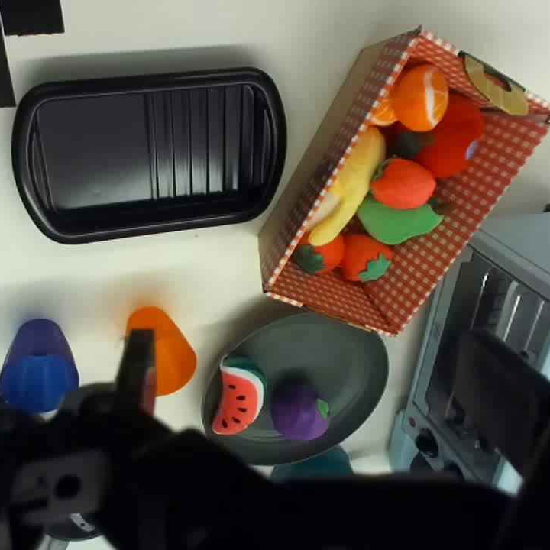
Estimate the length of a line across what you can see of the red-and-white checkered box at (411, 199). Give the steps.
True size ~ 18.7 cm
Opposite edges: (311, 142), (472, 234)
Size in pixels = sqrt((472 - 311)**2 + (234 - 142)**2) = 185 px
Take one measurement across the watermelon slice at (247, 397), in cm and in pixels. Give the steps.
True size ~ 5.1 cm
Opposite edges: (221, 394), (263, 400)
Size in pixels = sqrt((263 - 221)**2 + (400 - 394)**2) = 42 px
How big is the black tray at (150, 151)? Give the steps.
True size ~ 25.4 cm
Opposite edges: (14, 167), (285, 146)
Size in pixels = sqrt((285 - 14)**2 + (167 - 146)**2) = 272 px
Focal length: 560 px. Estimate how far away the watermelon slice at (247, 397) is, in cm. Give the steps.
Depth = focal length * true size / size in pixels = 560 * 5.1 / 42 = 68.0 cm
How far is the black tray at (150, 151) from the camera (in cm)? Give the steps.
Depth = focal length * true size / size in pixels = 560 * 25.4 / 272 = 52.3 cm
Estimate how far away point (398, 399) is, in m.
0.82
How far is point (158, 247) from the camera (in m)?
0.60
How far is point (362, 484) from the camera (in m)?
0.10
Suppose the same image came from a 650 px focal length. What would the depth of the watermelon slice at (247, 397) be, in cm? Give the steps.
Depth = focal length * true size / size in pixels = 650 * 5.1 / 42 = 78.9 cm
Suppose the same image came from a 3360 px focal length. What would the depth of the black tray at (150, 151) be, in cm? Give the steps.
Depth = focal length * true size / size in pixels = 3360 * 25.4 / 272 = 313.8 cm
